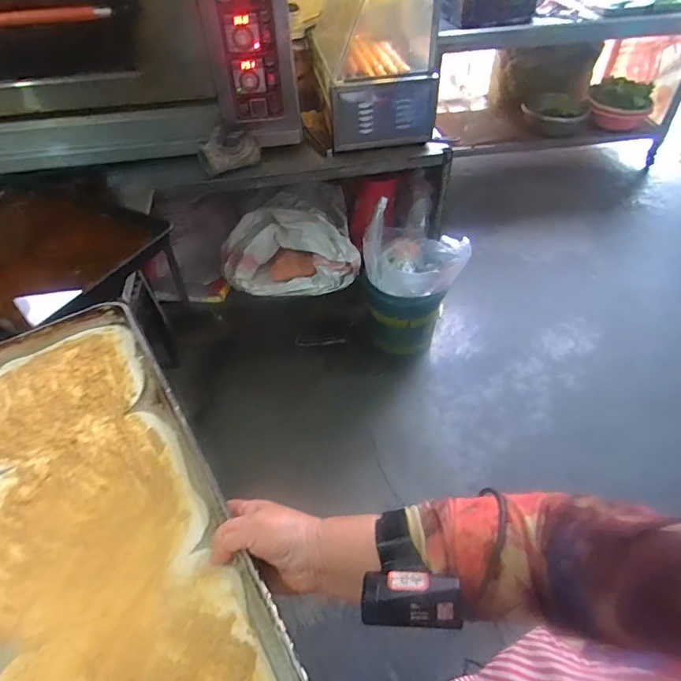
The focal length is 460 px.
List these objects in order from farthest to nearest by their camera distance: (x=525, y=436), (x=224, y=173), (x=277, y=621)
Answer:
1. (x=525, y=436)
2. (x=224, y=173)
3. (x=277, y=621)

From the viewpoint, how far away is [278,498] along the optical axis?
65.48 inches

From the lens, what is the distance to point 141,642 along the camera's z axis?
1.150ft

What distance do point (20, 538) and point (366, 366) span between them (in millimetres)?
1433

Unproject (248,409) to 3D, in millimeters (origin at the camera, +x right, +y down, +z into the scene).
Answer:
(-368, 276, 1824)

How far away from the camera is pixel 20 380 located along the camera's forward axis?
0.571 metres

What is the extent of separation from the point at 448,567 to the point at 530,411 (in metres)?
1.538

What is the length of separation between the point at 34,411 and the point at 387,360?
1.366m

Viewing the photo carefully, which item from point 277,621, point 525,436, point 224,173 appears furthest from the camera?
point 525,436

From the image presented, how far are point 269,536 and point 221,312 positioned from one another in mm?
1539

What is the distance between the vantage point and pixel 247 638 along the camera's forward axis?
1.139ft

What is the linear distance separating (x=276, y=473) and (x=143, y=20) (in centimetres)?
150.0

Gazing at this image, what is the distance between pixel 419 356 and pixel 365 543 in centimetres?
147.1

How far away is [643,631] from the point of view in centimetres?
23.7

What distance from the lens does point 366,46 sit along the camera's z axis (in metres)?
1.674

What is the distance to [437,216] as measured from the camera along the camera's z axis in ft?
5.567

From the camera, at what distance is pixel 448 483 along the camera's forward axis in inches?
61.53

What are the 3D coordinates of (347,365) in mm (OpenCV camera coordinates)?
(30, 98, 1796)

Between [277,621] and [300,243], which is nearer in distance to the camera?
[277,621]

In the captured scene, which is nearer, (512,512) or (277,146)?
(512,512)

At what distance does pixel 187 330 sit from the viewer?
1853 mm

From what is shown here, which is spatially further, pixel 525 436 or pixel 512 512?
pixel 525 436

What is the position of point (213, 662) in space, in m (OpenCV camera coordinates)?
(-0.094, 0.238, 0.337)
